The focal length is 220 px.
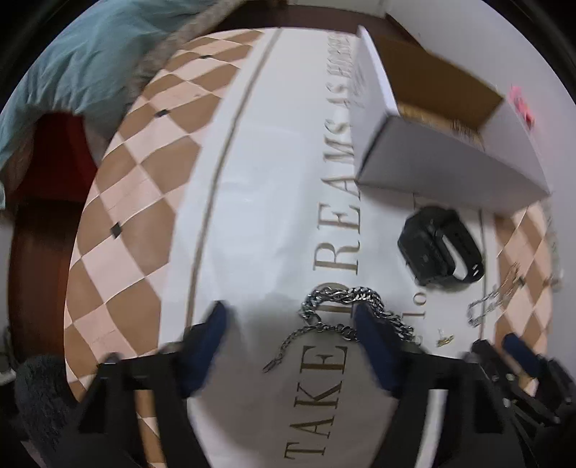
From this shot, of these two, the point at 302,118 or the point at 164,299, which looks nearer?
the point at 164,299

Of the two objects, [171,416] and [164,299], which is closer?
[171,416]

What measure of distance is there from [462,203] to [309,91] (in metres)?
0.17

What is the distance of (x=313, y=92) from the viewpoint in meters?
0.17

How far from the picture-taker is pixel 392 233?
139 mm

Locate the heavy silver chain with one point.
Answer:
(363, 294)

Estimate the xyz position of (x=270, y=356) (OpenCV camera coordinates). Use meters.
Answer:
(-0.012, 0.067, 0.121)

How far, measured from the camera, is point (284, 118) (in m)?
0.16

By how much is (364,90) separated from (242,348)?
0.598 feet

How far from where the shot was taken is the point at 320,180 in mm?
148

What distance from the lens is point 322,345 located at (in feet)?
0.40

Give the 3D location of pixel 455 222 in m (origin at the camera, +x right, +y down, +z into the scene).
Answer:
(0.118, -0.016, 0.123)

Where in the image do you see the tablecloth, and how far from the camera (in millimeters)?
(252, 187), 146 millimeters

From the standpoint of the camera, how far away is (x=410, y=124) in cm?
8.1

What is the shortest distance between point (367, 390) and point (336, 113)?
0.705 feet

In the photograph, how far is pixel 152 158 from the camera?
153 millimetres

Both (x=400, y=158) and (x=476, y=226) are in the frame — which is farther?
(x=476, y=226)

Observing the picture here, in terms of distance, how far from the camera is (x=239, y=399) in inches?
4.45

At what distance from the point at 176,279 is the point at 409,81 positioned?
0.26 metres
